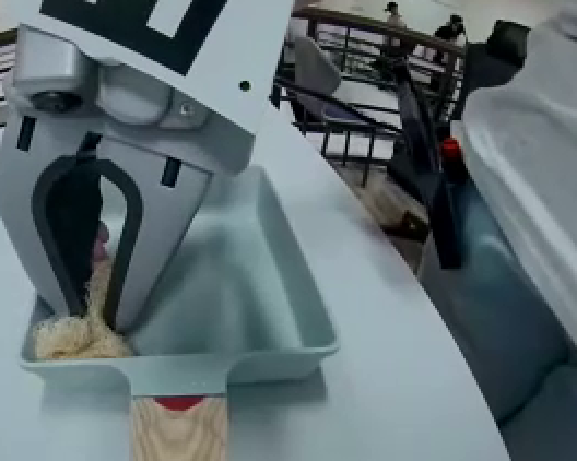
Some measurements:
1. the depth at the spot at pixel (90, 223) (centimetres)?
17.0 centimetres.
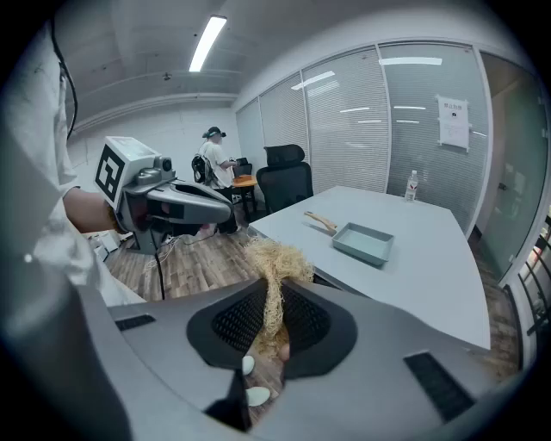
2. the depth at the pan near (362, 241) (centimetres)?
40.9 centimetres.
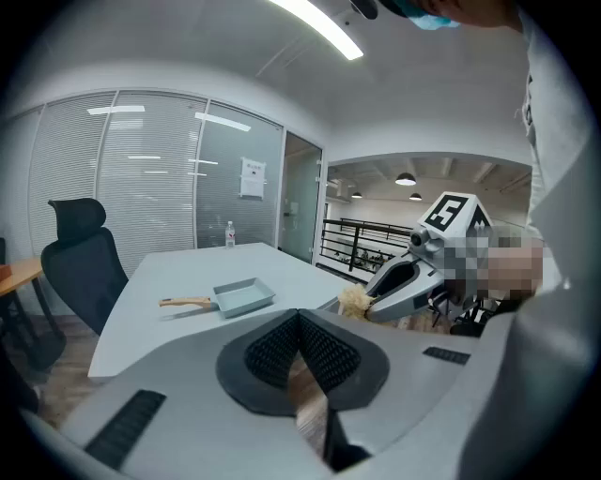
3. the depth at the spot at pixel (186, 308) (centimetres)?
35.1 centimetres.
